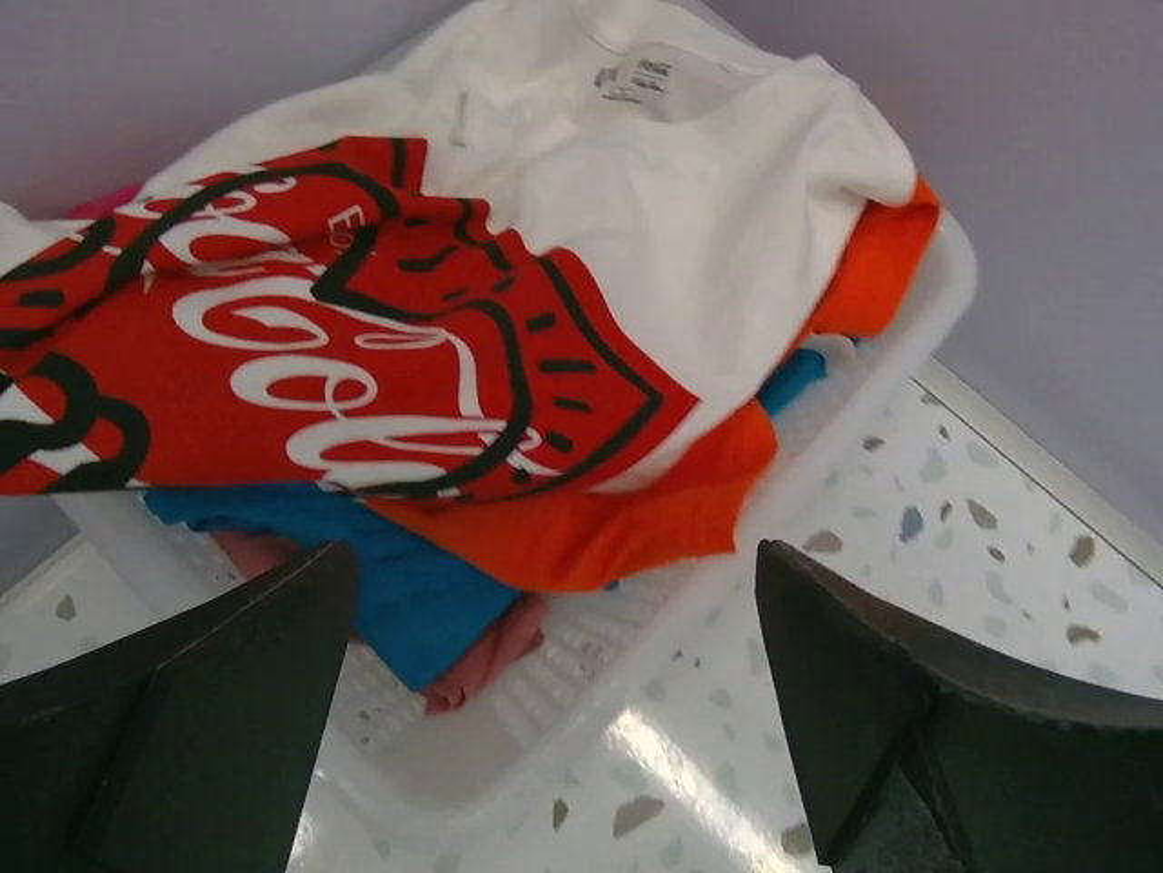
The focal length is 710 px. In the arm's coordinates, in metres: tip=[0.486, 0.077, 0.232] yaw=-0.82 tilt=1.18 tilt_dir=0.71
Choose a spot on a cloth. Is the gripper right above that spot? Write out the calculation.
Cloth: at (426, 604)
Spot straight below the gripper: (528, 626)
Gap right in the picture ≈ -0.041 m
Gap up in the picture ≈ 0.007 m
Picture right, in the arm's axes = (cos(yaw), sin(yaw)) = (cos(-0.82), sin(-0.82)) = (0.682, -0.731)
Picture up, in the arm's axes = (-sin(yaw), cos(yaw)) = (0.731, 0.682)
Move = gap right × picture right + gap up × picture up = -0.041 × (0.682, -0.731) + 0.007 × (0.731, 0.682) = (-0.023, 0.035) m
Goal = tip + move = (0.486, 0.077) + (-0.023, 0.035) = (0.463, 0.112) m
Length of the move = √((-0.023)² + 0.035²) = 0.042 m
Lined up (within 0.02 m)? 0.042 ≥ 0.02, so no
